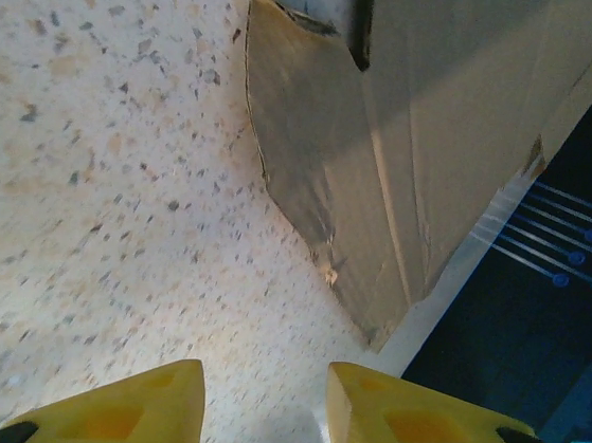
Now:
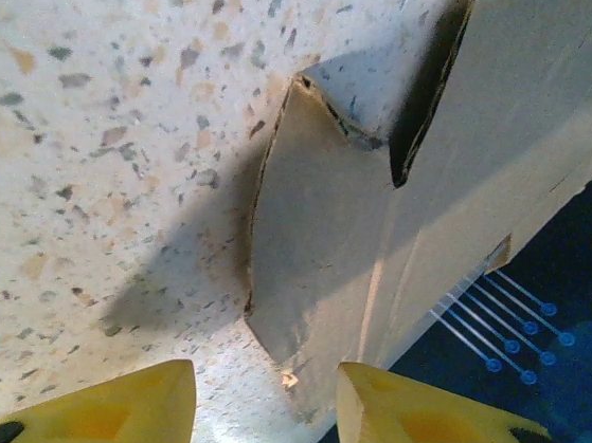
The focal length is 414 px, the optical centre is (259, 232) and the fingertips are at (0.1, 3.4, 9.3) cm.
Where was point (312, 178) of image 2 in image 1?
[286, 67]
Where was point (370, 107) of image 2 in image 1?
[322, 10]
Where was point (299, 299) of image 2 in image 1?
[310, 180]
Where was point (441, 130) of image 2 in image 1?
[386, 17]
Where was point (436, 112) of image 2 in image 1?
[374, 1]
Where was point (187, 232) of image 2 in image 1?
[207, 121]
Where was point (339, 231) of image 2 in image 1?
[325, 111]
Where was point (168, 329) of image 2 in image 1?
[213, 210]
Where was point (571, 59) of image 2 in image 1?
out of view
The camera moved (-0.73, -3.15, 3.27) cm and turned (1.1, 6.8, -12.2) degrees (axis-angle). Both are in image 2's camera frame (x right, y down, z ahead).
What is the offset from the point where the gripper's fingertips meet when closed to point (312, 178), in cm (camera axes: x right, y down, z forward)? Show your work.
In image 1: (286, 67)
Lens distortion: small
Corrected for the turn = (286, 67) rotated by (-1.1, -6.8, 12.2) degrees = (270, 81)
Disparity in y = 81 - 178 = -97 px
Pixels from centre = 81 - 232 = -151 px
Depth = (focal length * move down - pixels from centre * move ahead) / disparity = (414 * (-3.15) - (-151) * 3.27) / (-97) = (-1304.1 - (-493.77)) / (-97) = -810.33 / (-97) = 8.4 cm
Right of the camera = (x - centre x) * depth / focal length = (312 - 259) * 8.4 / 414 = 1.1 cm
Down from the camera = (y - centre y) * depth / focal length = (178 - 232) * 8.4 / 414 = -1.1 cm
From the fingertips = (right, down, depth) - fingertips = (1.1, -1.1, 8.4) - (0.1, 3.4, 9.3) = (1.0, -4.5, -0.9) cm
Between the fingers? no
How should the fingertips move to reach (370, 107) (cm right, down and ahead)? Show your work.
In image 1: (322, 10)
Lens distortion: small
Corrected for the turn = (322, 10) rotated by (-1.1, -6.8, 12.2) degrees = (316, 36)
Disparity in y = 36 - 107 = -71 px
Pixels from centre = 36 - 232 = -196 px
Depth = (focal length * move down - pixels from centre * move ahead) / disparity = (414 * (-3.15) - (-196) * 3.27) / (-71) = (-1304.1 - (-640.92)) / (-71) = -663.18 / (-71) = 9.3 cm
Right of the camera = (x - centre x) * depth / focal length = (370 - 259) * 9.3 / 414 = 2.5 cm
Down from the camera = (y - centre y) * depth / focal length = (107 - 232) * 9.3 / 414 = -2.8 cm
From the fingertips = (right, down, depth) - fingertips = (2.5, -2.8, 9.3) - (0.1, 3.4, 9.3) = (2.4, -6.2, 0.0) cm
Between the fingers? no
